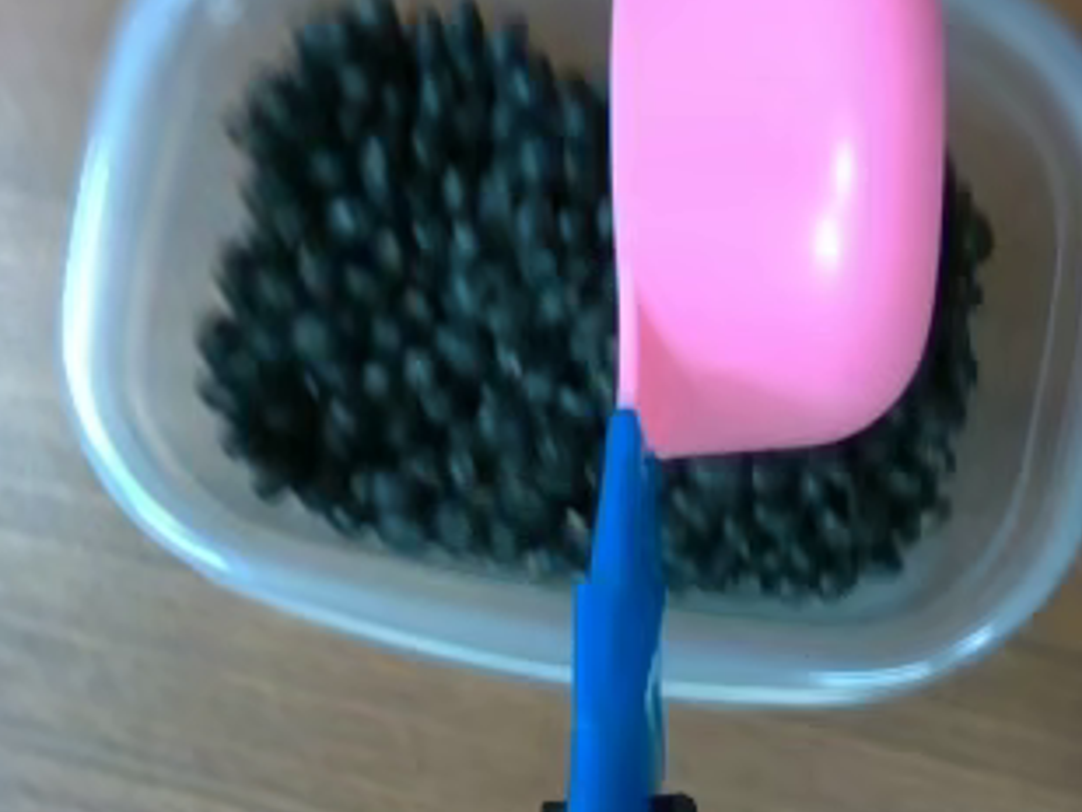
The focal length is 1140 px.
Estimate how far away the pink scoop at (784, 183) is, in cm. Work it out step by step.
Physical size ≈ 3.5 cm
Edge pixels: (614, 183), (940, 183)
Size in pixels = 940 − 614 = 326 px
Depth = focal length × physical size ÷ size in pixels = 1140 × 3.5 ÷ 326 = 12.2 cm
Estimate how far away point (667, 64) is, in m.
0.12
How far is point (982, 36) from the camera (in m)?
0.18
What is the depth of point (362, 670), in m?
0.24
